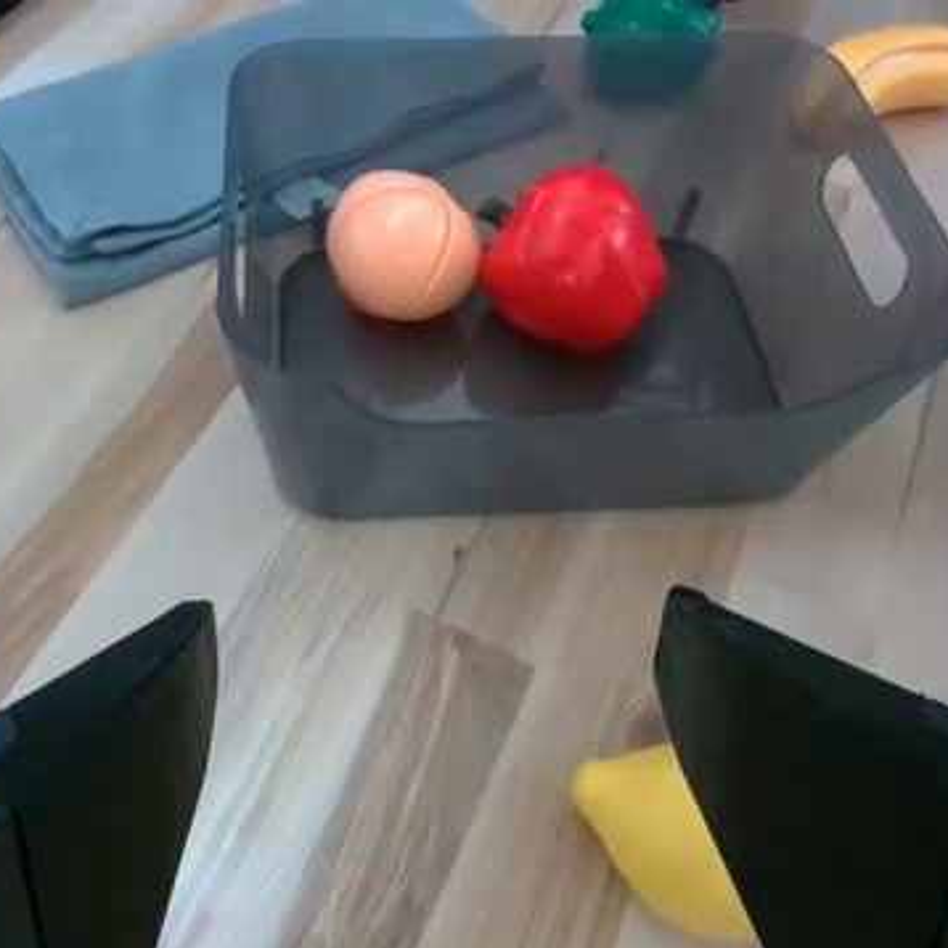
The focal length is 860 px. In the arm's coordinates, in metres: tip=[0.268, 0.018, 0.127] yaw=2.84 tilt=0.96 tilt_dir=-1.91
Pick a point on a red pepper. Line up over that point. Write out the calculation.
Red pepper: pixel (575, 266)
Spot straight below the gripper: (365, 859)
Gap right in the picture ≈ 0.065 m
Gap up in the picture ≈ 0.165 m
Picture right, in the arm's axes = (cos(yaw), sin(yaw)) = (cos(2.84), sin(2.84)) = (-0.955, 0.297)
Picture up, in the arm's axes = (-sin(yaw), cos(yaw)) = (-0.297, -0.955)
Move = gap right × picture right + gap up × picture up = 0.065 × (-0.955, 0.297) + 0.165 × (-0.297, -0.955) = (-0.111, -0.138) m
Goal = tip + move = (0.268, 0.018) + (-0.111, -0.138) = (0.157, -0.120) m
Length of the move = √((-0.111)² + (-0.138)²) = 0.177 m
Lined up already (within 0.02 m)? 0.177 ≥ 0.02, so no
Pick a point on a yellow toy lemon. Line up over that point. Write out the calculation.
Yellow toy lemon: pixel (636, 803)
Spot straight below the gripper: (365, 859)
Gap right in the picture ≈ 0.062 m
Gap up in the picture ≈ 0.007 m
Picture right, in the arm's axes = (cos(yaw), sin(yaw)) = (cos(2.84), sin(2.84)) = (-0.955, 0.297)
Picture up, in the arm's axes = (-sin(yaw), cos(yaw)) = (-0.297, -0.955)
Move = gap right × picture right + gap up × picture up = 0.062 × (-0.955, 0.297) + 0.007 × (-0.297, -0.955) = (-0.061, 0.012) m
Goal = tip + move = (0.268, 0.018) + (-0.061, 0.012) = (0.207, 0.030) m
Length of the move = √((-0.061)² + 0.012²) = 0.062 m
Lined up already (within 0.02 m)? 0.062 ≥ 0.02, so no
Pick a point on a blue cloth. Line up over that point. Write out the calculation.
Blue cloth: pixel (99, 146)
Spot straight below the gripper: (365, 859)
Gap right in the picture ≈ -0.108 m
Gap up in the picture ≈ 0.268 m
Picture right, in the arm's axes = (cos(yaw), sin(yaw)) = (cos(2.84), sin(2.84)) = (-0.955, 0.297)
Picture up, in the arm's axes = (-sin(yaw), cos(yaw)) = (-0.297, -0.955)
Move = gap right × picture right + gap up × picture up = -0.108 × (-0.955, 0.297) + 0.268 × (-0.297, -0.955) = (0.024, -0.288) m
Goal = tip + move = (0.268, 0.018) + (0.024, -0.288) = (0.292, -0.270) m
Length of the move = √(0.024² + (-0.288)²) = 0.289 m
Lined up already (within 0.02 m)? 0.289 ≥ 0.02, so no
